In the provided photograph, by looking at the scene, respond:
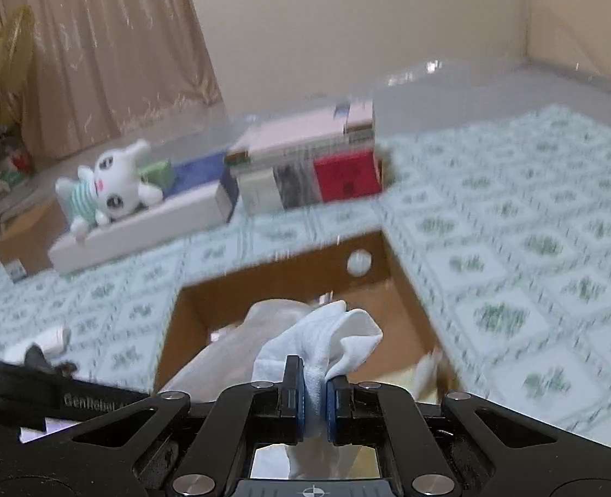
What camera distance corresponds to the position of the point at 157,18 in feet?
6.124

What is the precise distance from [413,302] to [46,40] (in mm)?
2533

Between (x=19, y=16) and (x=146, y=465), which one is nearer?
(x=146, y=465)

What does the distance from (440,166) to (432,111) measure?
0.354 m

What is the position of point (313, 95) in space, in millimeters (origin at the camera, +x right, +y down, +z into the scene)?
(27, -548, 1403)

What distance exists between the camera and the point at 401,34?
4.384 ft

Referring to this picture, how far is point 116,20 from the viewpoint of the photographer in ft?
5.996

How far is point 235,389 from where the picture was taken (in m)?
0.092

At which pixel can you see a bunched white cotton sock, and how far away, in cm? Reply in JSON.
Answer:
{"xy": [325, 334], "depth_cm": 12.6}

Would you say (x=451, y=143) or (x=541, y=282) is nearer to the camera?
(x=541, y=282)

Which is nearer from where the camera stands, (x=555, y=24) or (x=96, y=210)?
(x=96, y=210)

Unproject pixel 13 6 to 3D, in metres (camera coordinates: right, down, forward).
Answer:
(-1.738, -1.473, 1.651)

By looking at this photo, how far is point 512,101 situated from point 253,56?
35.24 inches

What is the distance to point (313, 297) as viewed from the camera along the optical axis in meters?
0.426

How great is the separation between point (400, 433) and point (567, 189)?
573 mm

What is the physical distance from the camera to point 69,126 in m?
2.090

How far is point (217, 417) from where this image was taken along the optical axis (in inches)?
3.05

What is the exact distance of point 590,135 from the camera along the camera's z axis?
637mm
